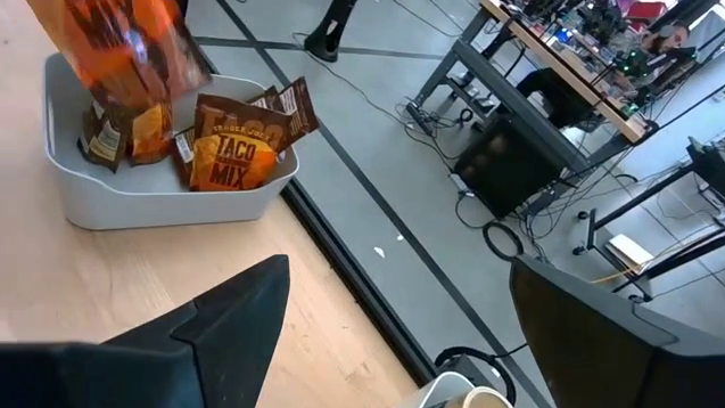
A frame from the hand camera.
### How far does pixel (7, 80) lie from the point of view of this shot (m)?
0.35 m

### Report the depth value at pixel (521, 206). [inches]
96 in

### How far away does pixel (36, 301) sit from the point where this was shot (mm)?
263 mm

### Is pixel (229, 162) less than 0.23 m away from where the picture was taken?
nope

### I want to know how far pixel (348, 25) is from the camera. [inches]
121 in

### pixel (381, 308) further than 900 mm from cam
nope

